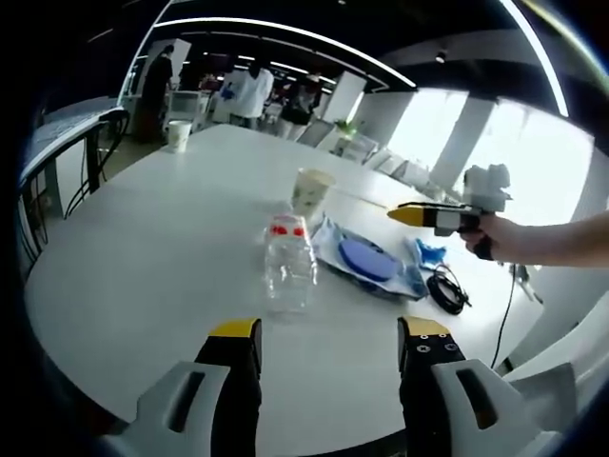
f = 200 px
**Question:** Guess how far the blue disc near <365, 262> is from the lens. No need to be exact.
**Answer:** That's 319 mm.

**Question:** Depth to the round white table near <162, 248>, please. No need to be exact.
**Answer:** The round white table near <162, 248> sits about 189 mm away.

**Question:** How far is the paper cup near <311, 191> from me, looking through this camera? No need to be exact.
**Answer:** Approximately 339 mm.

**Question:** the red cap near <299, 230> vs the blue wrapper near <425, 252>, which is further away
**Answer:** Probably the blue wrapper.

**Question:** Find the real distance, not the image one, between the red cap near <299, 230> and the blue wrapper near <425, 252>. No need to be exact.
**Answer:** I get 336 mm.

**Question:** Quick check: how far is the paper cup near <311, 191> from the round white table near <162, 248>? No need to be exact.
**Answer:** About 249 mm.

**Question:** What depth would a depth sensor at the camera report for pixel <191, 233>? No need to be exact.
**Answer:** About 230 mm from the camera.

